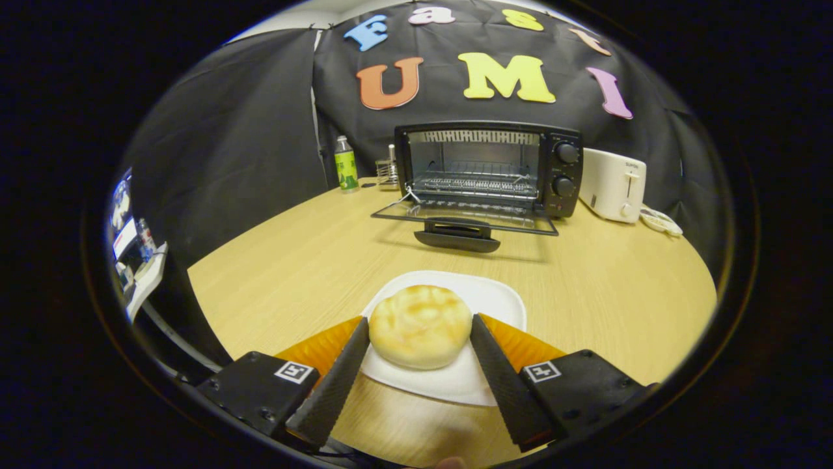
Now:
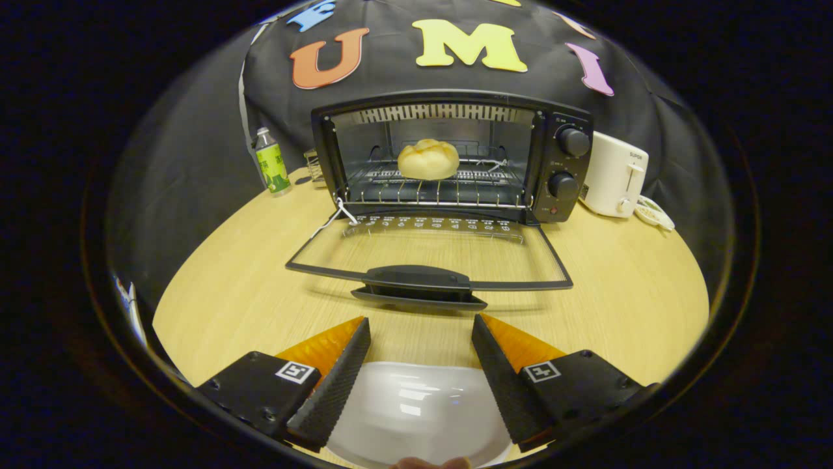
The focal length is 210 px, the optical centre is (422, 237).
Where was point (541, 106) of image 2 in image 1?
[545, 130]
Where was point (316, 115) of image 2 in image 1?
[398, 130]
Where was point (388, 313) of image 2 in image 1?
[435, 252]
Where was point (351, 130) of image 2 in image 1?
[417, 146]
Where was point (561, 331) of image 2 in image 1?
[558, 277]
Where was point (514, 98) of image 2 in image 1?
[524, 126]
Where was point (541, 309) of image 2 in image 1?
[543, 262]
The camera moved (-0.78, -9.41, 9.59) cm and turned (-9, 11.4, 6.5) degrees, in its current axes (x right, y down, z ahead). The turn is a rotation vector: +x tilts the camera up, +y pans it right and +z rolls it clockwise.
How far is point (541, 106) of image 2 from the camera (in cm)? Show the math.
Match in image 1: (545, 130)
Lens distortion: too large to triangulate
Depth by eye ~ 14.8 cm
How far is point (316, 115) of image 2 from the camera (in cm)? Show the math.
Match in image 1: (398, 130)
Lens distortion: too large to triangulate
Depth by eye ~ 18.5 cm
